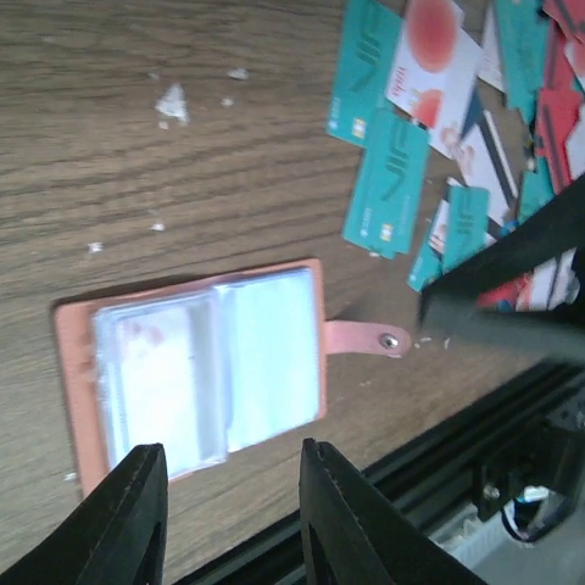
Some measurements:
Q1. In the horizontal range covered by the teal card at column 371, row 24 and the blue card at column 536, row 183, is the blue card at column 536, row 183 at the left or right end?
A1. right

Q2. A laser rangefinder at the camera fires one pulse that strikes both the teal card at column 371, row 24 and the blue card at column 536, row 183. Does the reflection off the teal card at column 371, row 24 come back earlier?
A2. yes

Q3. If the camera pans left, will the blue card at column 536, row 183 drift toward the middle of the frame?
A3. no

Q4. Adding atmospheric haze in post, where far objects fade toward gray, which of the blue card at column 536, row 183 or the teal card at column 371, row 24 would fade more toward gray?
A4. the blue card

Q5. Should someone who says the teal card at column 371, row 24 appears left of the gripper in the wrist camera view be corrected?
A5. yes

